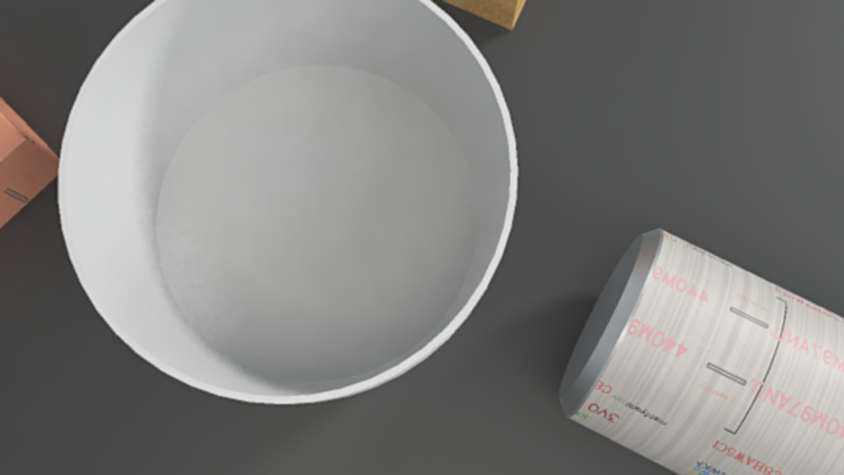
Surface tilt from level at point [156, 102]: 84 deg
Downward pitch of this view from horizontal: 80 deg
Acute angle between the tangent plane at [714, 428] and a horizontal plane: 34 deg
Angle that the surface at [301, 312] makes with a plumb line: 90 deg
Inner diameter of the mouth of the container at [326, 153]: 126mm
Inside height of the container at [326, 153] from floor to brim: 68mm
